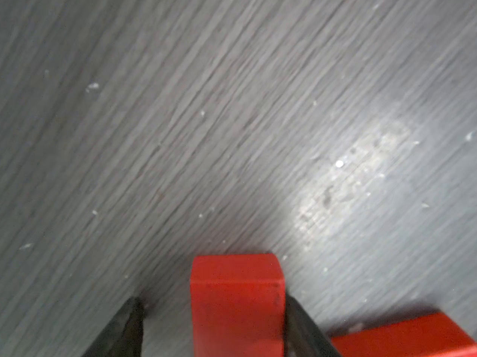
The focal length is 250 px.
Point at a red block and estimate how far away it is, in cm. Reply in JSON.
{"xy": [237, 284], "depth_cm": 7.4}
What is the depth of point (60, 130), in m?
0.080
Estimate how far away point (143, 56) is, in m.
0.075
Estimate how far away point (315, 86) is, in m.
0.075
